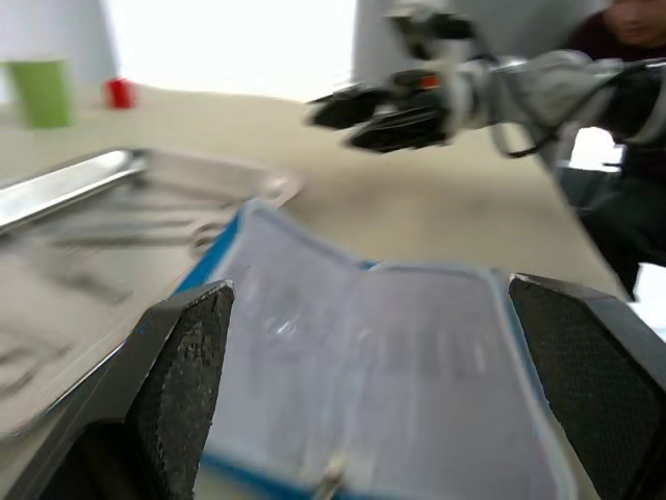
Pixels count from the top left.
**What's the spatial distance between point 547,301 and point 613,449 (cm)?**
2.9 centimetres

**Along the viewing direction, how far away is point 193,440 (cm)?**
Looks like 7.0 centimetres.

**Judging from the image, how far is point 78,244 from point 30,400 (cm)?**
roughly 15.6 centimetres

**Give me the range from the camera to point 587,79. I need it in cm.**
I'd say 33.8 centimetres.

**How far does the camera sit from point 547,301 (cm)?**
Roughly 8.5 centimetres from the viewpoint.

**Give the depth of point 78,244 relative to the camera. I need it in cm.**
Approximately 30.6 centimetres.

**i need the depth for point 30,400
I need it in cm.**
Around 18.0 centimetres.

